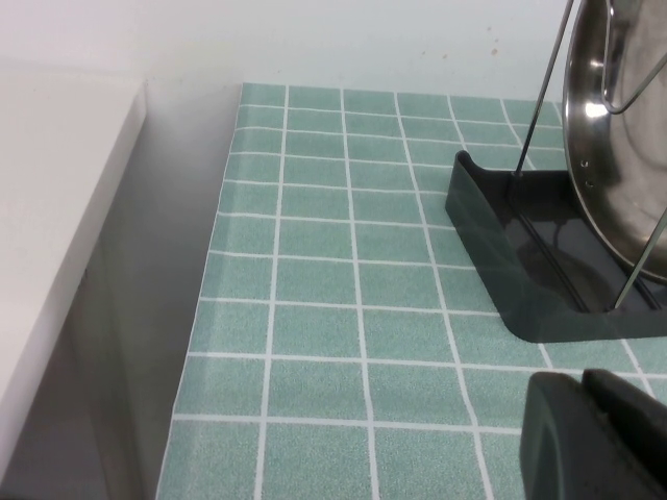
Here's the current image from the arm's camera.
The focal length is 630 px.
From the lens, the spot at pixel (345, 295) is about 373 mm away.
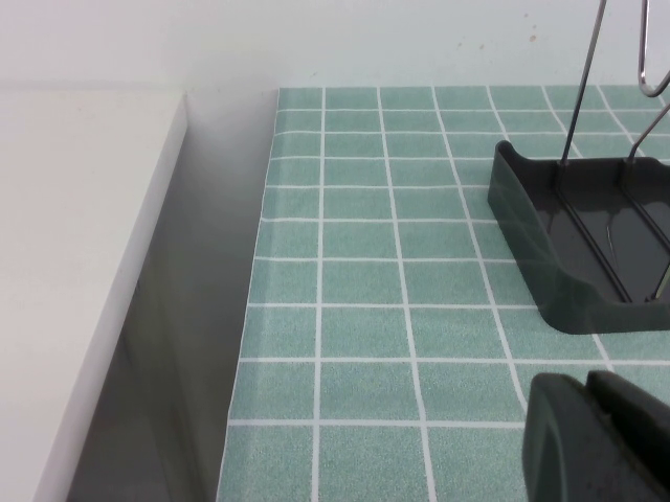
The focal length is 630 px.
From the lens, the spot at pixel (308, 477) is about 280 mm away.
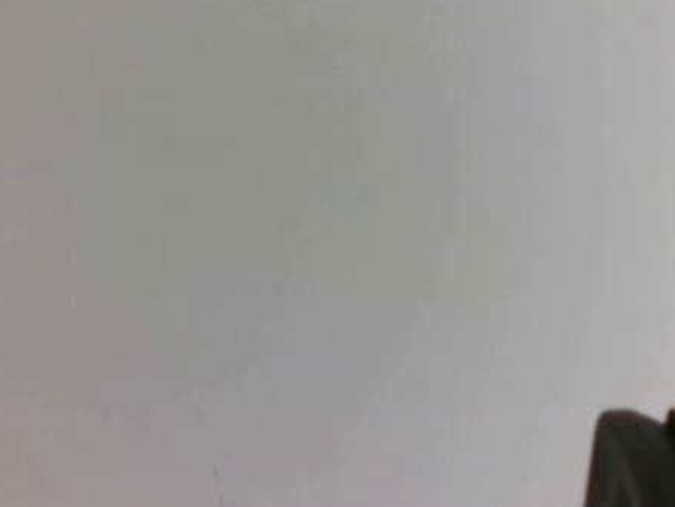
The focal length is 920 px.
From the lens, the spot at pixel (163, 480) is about 540 mm away.
